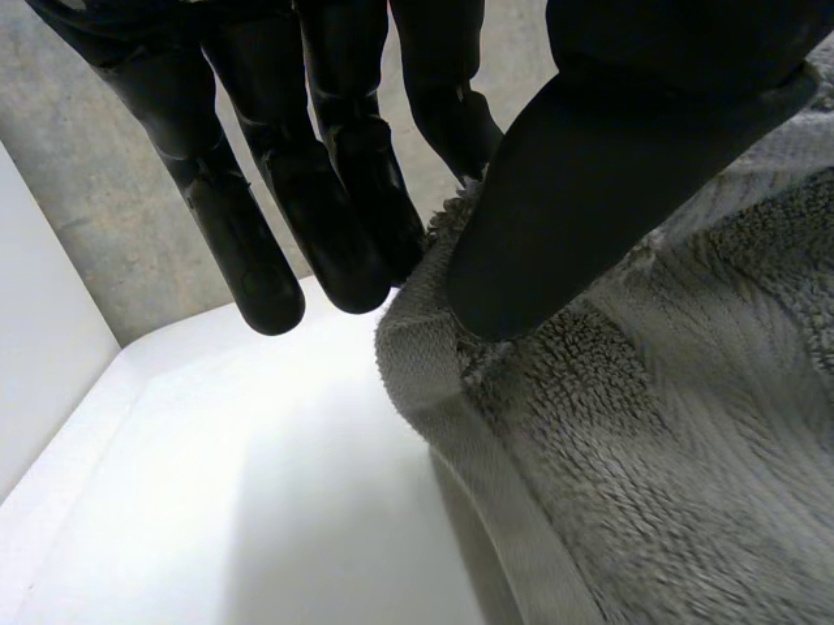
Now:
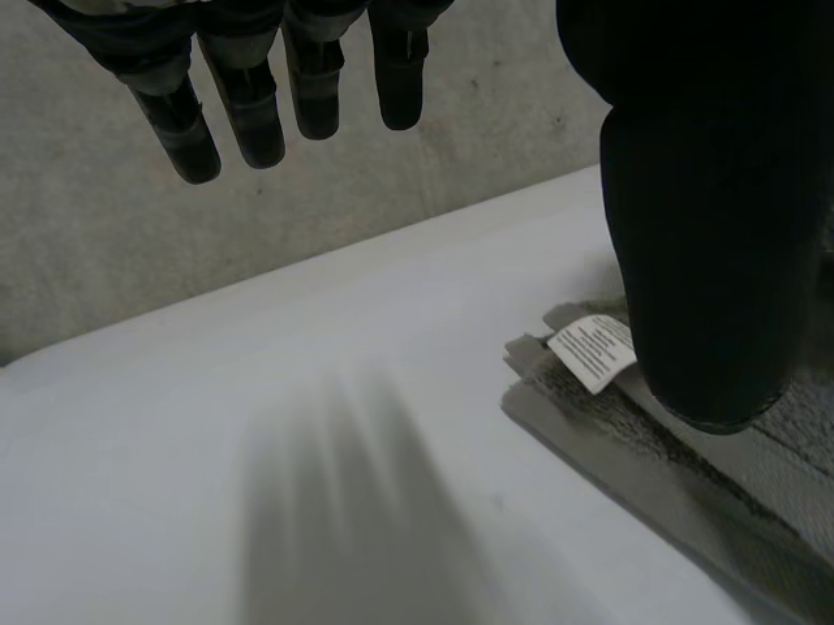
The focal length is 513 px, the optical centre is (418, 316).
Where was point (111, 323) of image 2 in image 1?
[229, 301]
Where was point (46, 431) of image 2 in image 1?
[208, 410]
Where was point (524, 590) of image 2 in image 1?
out of view
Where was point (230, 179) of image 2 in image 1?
hidden
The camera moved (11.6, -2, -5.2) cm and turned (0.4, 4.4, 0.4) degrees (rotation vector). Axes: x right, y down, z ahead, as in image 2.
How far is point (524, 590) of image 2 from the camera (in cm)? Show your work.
Match in image 1: out of view, so can't triangulate
Estimated depth ≈ 17.2 cm
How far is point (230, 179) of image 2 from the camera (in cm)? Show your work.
Match in image 1: hidden, so can't triangulate
Estimated depth ≈ 61.8 cm
